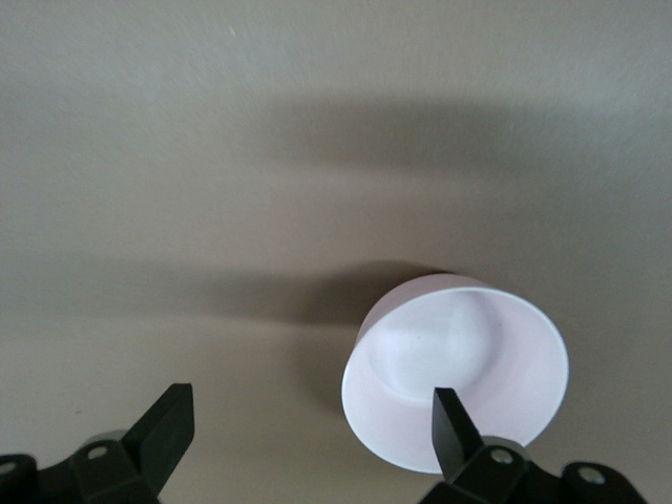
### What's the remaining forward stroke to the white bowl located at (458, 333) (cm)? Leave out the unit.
8.9

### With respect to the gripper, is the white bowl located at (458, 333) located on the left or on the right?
right

